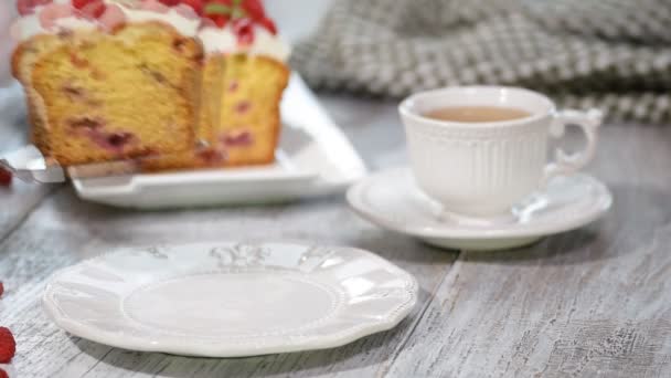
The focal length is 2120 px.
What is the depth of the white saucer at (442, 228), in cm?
124.2
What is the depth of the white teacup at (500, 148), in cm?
122.5
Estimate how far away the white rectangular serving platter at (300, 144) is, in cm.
130.6
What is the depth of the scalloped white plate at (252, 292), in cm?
112.0
